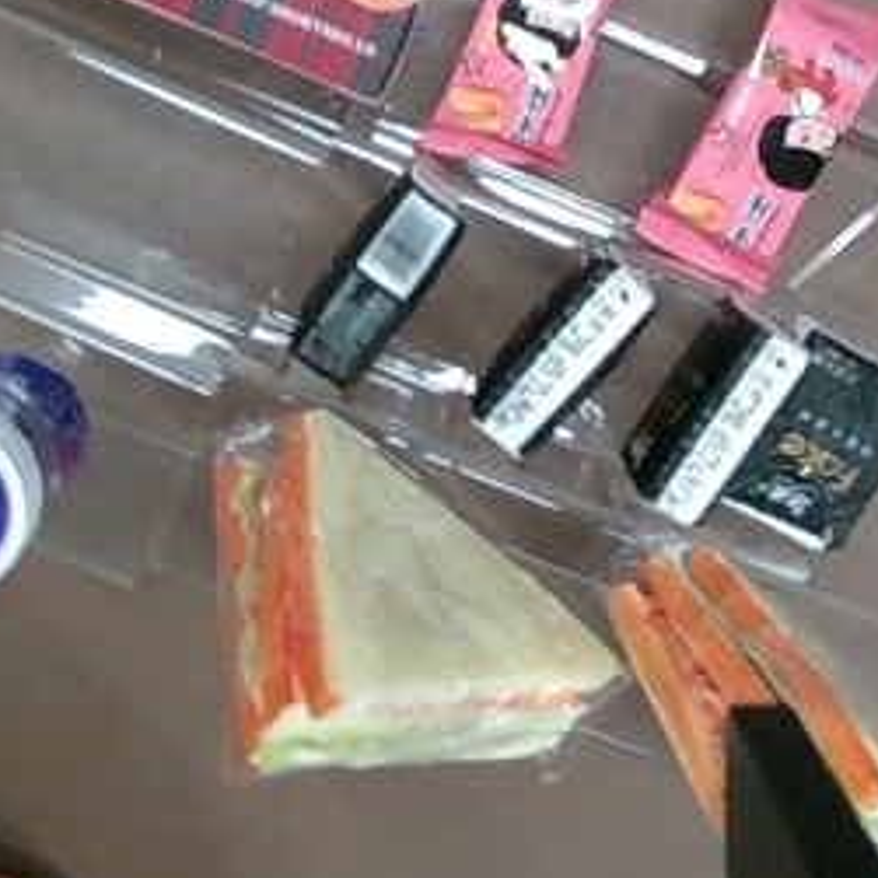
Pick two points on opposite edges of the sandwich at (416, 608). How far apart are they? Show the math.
True size ~ 8.6 cm
Edges: (409, 478), (426, 761)
Size in the image = sqrt((426 - 409)**2 + (761 - 478)**2) = 284 px
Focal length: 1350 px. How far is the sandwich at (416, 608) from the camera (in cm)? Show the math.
Depth = focal length * true size / size in the image = 1350 * 8.6 / 284 = 40.9 cm
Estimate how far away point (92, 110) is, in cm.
57.2
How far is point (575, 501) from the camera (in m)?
0.532
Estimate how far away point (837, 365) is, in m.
0.484
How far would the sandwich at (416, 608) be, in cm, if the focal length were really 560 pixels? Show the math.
Depth = focal length * true size / size in the image = 560 * 8.6 / 284 = 17.0 cm
